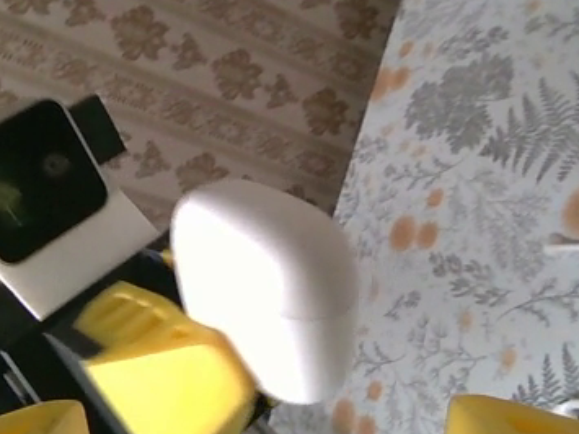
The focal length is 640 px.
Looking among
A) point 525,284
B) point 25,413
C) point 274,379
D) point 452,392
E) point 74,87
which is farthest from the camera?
point 74,87

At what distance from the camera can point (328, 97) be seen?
875 mm

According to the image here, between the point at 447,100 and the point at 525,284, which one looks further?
the point at 447,100

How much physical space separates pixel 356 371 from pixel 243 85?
1.249 ft

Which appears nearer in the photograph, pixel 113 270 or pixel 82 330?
pixel 82 330

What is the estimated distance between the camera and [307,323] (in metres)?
0.12

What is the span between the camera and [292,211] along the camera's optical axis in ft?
0.41

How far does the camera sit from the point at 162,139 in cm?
78.1

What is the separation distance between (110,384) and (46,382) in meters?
0.06

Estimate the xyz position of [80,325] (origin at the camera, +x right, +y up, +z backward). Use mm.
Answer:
(-55, -29, -168)

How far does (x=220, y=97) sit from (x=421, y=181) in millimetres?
285

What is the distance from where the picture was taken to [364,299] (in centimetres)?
70.8

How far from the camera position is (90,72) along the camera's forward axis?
0.73m

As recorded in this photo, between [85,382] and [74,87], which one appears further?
[74,87]

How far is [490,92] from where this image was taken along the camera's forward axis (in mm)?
628

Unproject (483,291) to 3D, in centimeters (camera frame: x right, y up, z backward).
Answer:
(16.8, -6.4, -56.5)

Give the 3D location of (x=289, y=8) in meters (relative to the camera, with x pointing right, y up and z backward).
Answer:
(0.000, 0.276, -0.832)

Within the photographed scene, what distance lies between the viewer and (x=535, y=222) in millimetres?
538

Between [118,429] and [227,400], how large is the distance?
4.2cm

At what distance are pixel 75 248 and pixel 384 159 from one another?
582 mm

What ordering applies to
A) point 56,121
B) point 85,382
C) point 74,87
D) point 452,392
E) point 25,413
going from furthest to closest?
1. point 74,87
2. point 452,392
3. point 56,121
4. point 85,382
5. point 25,413

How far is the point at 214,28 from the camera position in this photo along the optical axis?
791mm

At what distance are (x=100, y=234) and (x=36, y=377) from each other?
0.05 metres
